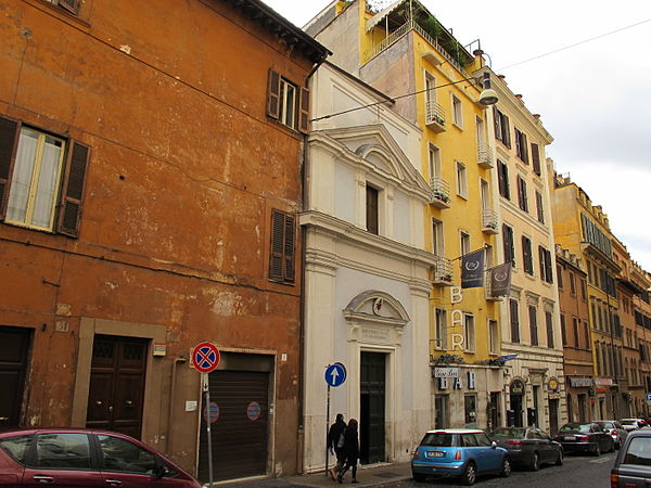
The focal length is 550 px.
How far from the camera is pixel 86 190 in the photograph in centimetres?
1103

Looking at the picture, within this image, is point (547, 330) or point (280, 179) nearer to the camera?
point (280, 179)

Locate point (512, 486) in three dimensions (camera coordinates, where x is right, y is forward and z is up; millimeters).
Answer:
(4753, 14086, -6158)

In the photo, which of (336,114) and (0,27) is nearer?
(0,27)

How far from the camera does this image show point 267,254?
14859 millimetres

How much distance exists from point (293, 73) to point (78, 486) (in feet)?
43.2

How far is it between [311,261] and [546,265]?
21980mm

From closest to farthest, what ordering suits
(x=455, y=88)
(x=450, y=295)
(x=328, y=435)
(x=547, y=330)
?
(x=328, y=435) → (x=450, y=295) → (x=455, y=88) → (x=547, y=330)

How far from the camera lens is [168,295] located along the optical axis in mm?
12219

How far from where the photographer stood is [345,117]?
18766 mm

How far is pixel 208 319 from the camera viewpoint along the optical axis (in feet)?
42.7

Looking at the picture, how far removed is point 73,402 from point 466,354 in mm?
16641

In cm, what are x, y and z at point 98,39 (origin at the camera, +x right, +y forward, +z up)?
(-480, 1171, 432)

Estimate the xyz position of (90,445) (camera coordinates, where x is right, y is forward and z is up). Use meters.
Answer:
(-3.00, 7.09, -2.57)

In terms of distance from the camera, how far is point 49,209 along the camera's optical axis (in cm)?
1050

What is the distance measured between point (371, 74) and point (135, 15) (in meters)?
15.3

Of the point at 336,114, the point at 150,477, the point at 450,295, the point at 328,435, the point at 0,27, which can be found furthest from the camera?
the point at 450,295

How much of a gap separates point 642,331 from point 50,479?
66.9 m

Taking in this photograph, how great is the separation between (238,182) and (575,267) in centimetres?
3165

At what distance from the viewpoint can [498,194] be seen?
94.3ft

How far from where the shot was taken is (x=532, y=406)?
93.6 ft

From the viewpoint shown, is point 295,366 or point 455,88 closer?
point 295,366

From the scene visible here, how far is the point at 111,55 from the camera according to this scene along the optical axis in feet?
39.2
